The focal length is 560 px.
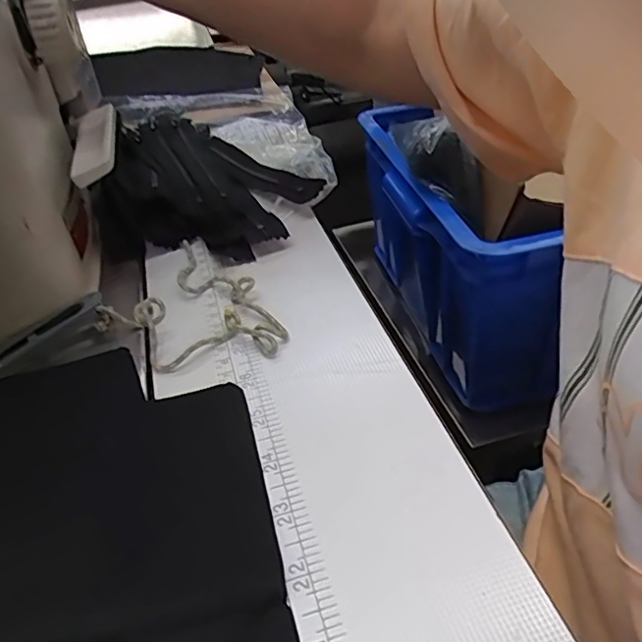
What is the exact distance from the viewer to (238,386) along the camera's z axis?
0.870ft

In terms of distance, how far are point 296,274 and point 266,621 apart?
0.672 feet

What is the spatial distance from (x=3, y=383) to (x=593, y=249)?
294 mm

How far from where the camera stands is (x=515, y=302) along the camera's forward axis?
0.508m

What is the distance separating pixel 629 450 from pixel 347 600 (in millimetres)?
118

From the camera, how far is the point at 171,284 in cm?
33.8

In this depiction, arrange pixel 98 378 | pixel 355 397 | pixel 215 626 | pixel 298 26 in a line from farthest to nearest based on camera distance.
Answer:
1. pixel 298 26
2. pixel 98 378
3. pixel 355 397
4. pixel 215 626

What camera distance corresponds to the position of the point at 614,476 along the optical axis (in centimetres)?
22.7

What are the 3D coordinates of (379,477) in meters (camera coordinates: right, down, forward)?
(0.023, 0.061, 0.218)

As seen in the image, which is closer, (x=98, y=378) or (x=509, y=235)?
(x=98, y=378)

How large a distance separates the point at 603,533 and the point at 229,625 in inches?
7.07

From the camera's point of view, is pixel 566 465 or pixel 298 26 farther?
pixel 298 26

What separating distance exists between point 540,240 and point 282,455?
0.310m

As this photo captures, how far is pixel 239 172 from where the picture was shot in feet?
1.424

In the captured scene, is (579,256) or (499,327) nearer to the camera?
(579,256)

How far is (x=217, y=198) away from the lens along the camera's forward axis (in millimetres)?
402

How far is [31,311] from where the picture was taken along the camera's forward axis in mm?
314

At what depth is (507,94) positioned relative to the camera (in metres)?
0.310

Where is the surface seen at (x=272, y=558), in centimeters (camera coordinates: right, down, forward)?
(-1.7, 8.3, 19.7)

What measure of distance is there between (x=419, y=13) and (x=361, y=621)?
308 millimetres

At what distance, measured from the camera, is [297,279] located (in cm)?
33.9

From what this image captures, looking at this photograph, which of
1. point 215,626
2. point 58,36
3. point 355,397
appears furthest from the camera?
point 58,36

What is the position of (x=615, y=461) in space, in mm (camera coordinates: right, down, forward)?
(117, 56, 223)
